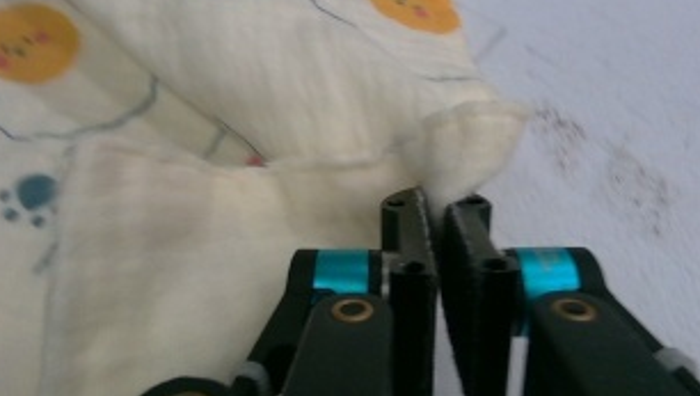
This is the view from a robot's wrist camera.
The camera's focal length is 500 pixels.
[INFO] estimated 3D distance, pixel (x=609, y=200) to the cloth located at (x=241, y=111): 10.8 centimetres
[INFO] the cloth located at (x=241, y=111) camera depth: 13.5 centimetres
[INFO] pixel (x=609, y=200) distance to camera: 14.2 centimetres
